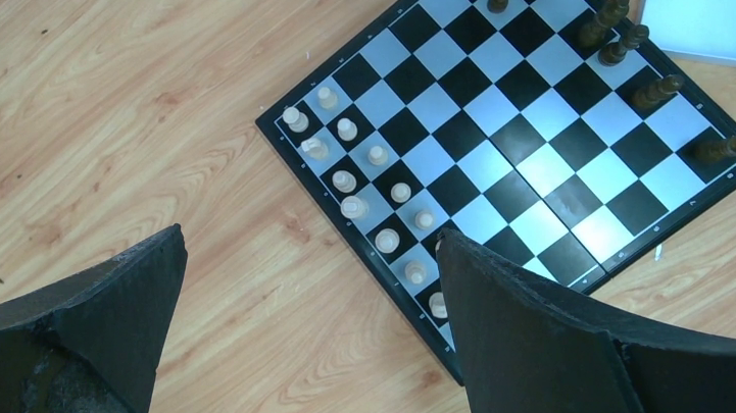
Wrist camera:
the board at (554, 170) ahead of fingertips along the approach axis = 146 mm
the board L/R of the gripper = right
